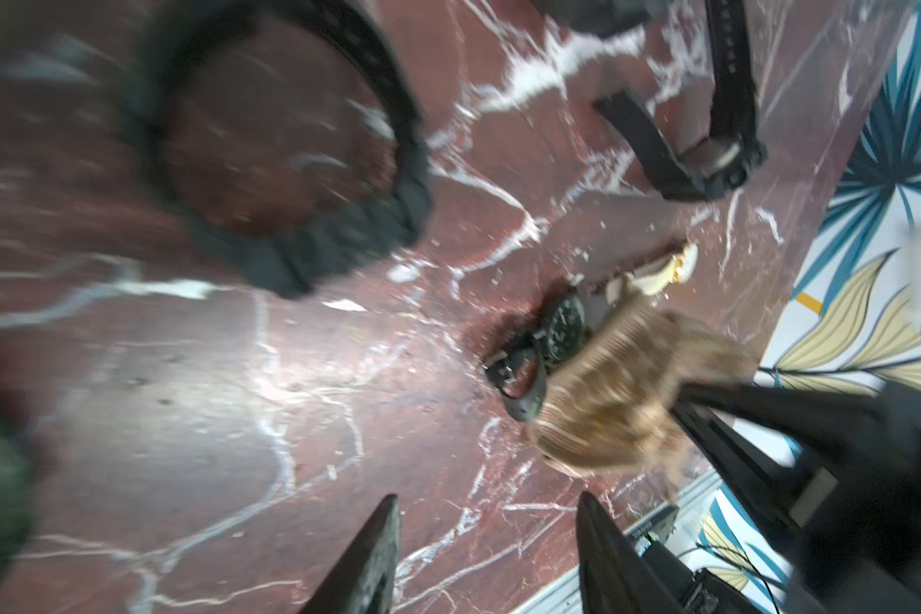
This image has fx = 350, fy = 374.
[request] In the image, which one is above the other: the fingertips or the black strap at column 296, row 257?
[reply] the black strap at column 296, row 257
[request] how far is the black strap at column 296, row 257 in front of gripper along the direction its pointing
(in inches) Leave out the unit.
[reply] 0.8
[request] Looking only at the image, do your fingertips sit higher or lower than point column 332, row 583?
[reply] higher
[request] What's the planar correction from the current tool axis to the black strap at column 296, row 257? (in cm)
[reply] left 4.8; up 5.9
